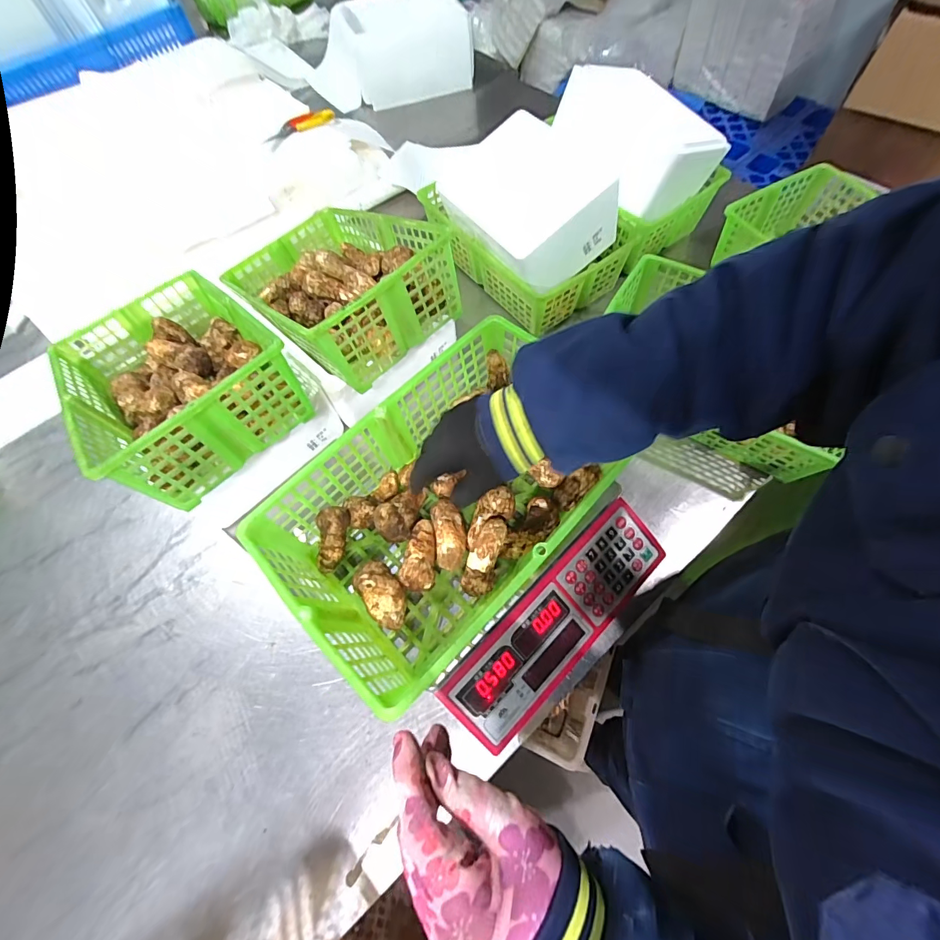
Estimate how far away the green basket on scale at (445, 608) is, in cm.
41.7
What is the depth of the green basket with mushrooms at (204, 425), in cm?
51.4
